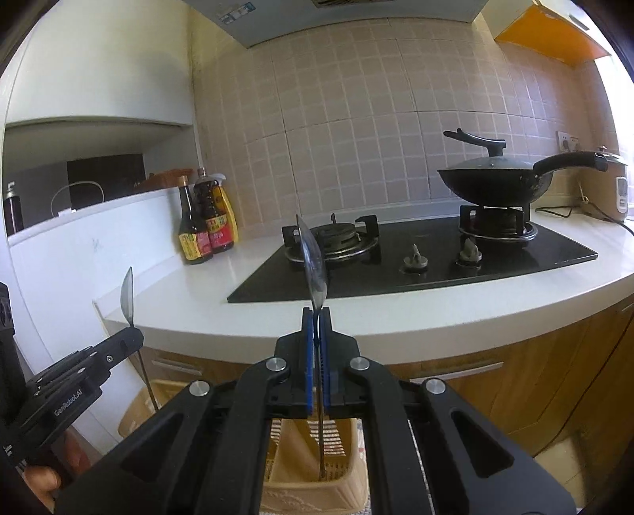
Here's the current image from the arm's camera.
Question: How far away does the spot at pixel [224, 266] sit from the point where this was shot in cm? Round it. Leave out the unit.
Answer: 61

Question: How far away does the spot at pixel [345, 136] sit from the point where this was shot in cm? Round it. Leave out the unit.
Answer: 72

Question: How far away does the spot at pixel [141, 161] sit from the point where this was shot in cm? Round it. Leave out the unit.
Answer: 85

